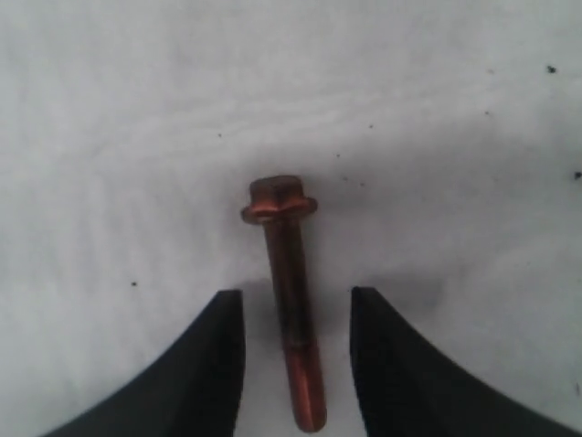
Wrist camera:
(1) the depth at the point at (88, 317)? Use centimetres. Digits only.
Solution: 13.3
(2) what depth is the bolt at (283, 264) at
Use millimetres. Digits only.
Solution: 124
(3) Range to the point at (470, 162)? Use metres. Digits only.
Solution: 0.134
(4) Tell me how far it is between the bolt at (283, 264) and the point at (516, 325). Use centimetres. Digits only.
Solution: 7.8
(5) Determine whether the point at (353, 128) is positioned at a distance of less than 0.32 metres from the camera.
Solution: Yes
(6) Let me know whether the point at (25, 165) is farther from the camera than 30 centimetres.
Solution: No
